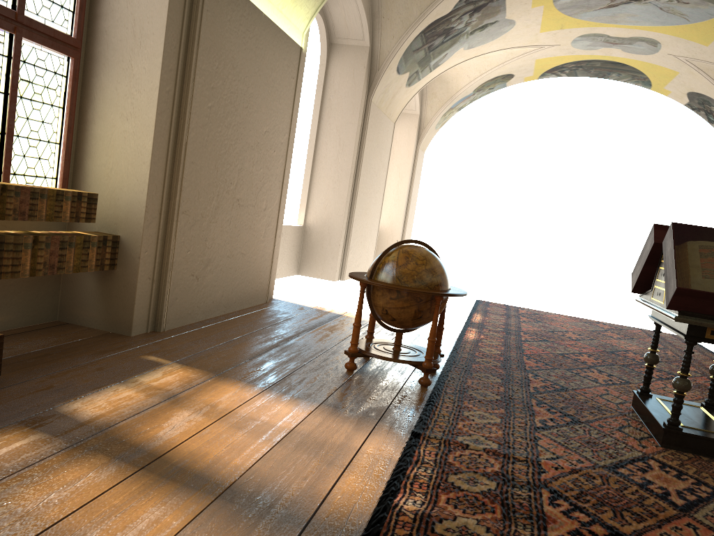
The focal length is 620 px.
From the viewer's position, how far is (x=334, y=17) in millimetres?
13120

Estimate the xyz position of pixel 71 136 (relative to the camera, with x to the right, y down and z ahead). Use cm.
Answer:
(-291, -147, 630)

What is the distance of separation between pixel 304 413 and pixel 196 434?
99cm

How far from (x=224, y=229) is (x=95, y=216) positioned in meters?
2.14

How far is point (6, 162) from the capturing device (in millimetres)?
5549

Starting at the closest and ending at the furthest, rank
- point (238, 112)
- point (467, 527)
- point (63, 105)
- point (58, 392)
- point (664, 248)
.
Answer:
point (467, 527), point (58, 392), point (664, 248), point (63, 105), point (238, 112)

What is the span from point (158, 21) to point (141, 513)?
16.1ft

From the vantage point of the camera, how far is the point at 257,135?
8471 mm

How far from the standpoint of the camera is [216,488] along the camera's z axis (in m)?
3.46

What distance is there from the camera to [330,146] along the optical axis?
45.6 ft

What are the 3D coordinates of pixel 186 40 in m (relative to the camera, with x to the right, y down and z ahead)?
(-1.80, -2.54, 6.53)

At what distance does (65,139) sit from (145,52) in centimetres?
119

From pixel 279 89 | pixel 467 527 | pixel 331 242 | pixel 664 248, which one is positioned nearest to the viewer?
pixel 467 527

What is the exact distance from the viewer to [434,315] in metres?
6.17

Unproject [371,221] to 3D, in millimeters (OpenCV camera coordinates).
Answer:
(378, -1551, 16328)

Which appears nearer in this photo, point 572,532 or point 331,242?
point 572,532

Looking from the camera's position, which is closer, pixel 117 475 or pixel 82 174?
pixel 117 475

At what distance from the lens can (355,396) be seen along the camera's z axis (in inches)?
220

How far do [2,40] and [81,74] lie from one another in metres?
1.06

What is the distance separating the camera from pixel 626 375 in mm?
8319

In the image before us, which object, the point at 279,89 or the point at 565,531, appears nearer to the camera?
the point at 565,531

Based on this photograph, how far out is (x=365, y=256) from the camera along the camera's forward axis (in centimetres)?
1631

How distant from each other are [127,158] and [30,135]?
2.95ft
